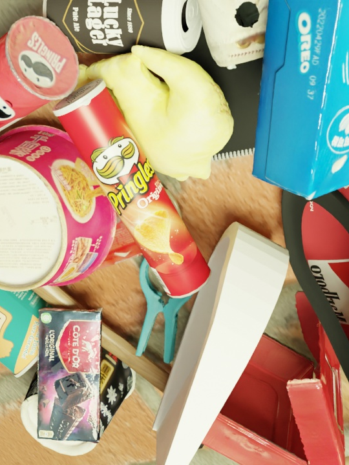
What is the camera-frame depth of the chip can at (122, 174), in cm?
54.9
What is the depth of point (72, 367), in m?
0.68
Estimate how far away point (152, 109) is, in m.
0.52
